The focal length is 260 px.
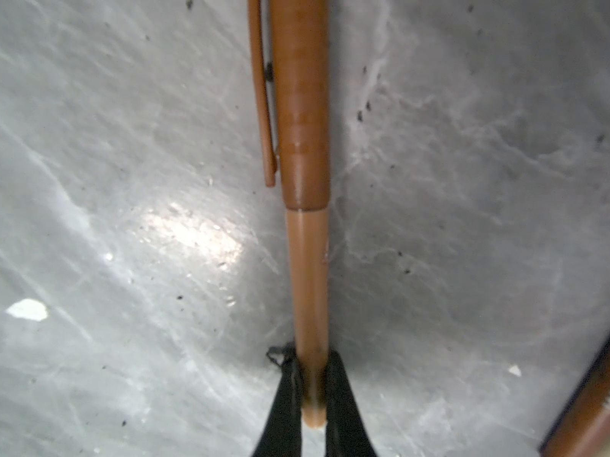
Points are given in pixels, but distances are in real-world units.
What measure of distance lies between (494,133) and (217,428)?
14.1 cm

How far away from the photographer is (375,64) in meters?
0.06

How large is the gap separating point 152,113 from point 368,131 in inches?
2.30

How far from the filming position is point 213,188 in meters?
0.07

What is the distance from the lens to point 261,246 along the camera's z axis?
0.08 m

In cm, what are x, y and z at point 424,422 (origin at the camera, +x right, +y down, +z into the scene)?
(5.0, 7.5, 10.7)

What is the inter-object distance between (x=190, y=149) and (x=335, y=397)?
0.07m

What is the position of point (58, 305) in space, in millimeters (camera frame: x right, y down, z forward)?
(-84, 24, 90)

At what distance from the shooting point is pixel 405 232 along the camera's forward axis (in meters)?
0.08

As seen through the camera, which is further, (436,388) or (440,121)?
(436,388)

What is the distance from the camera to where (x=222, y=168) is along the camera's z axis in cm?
7.3

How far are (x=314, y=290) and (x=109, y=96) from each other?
7.4 centimetres

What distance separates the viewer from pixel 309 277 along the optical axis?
7.4cm

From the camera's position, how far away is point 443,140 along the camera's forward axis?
7.0 cm

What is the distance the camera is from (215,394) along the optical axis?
10.3cm

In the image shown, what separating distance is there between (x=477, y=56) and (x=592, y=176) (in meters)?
0.05

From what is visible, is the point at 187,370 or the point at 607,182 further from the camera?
the point at 187,370

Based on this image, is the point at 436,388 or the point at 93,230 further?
the point at 436,388

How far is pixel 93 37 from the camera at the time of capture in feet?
0.21

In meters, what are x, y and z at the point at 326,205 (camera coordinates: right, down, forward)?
(0.006, -0.006, 0.069)
